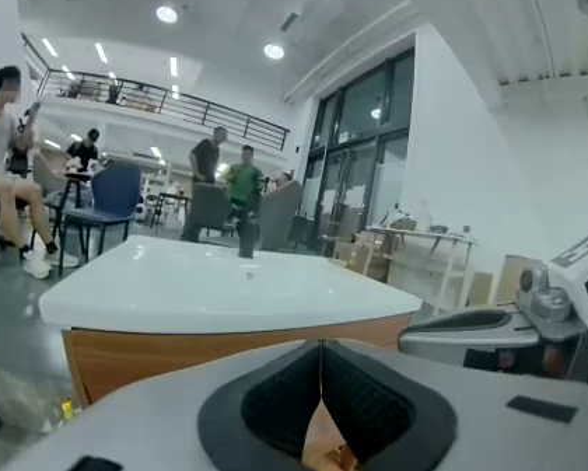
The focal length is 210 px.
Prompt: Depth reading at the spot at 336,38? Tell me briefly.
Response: 3.55 meters or so.

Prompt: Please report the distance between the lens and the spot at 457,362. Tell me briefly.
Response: Maybe 0.10 meters.

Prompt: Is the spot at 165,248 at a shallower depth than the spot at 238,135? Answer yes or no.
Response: Yes

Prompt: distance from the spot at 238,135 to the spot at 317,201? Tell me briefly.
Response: They're about 2.87 meters apart.

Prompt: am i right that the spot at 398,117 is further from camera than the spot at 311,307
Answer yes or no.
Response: Yes

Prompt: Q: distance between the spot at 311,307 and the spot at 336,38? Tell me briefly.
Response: About 5.53 meters apart.

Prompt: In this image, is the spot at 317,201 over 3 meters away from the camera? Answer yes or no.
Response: Yes

